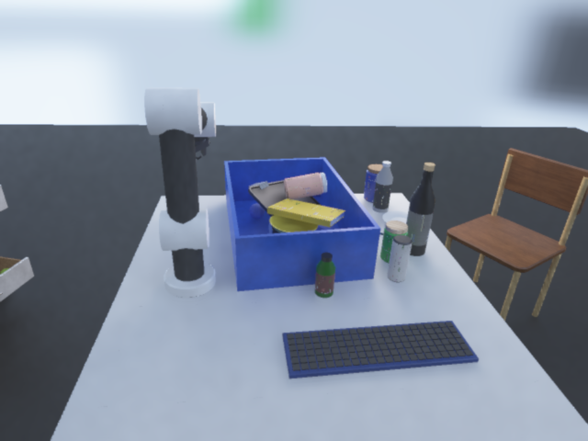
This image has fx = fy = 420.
### What distance is the bottle at (421, 212) from the camera at (meters)? Round it. Digits only.
1.3

### I'm wondering how far the bottle at (421, 212) is from the jar at (305, 186). In meters, please. Round it. Digits only.
0.4

### Checking: how far is the book at (307, 212) from my camera right now (meters)? Round it. Digits only.
1.3

### Give me the range from the camera to the can at (399, 258). In meters, please. Round it. Digits only.
1.2

### In three-dimensional space, how far apart are pixel (367, 317) and the book at (307, 212) (meters)? Round it. Digits only.
0.4

